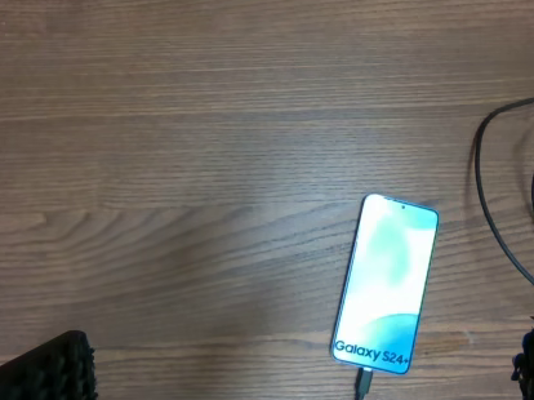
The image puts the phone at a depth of 38.9 centimeters.
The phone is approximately 7.4 centimeters in width.
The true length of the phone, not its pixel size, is 15.7 centimeters.
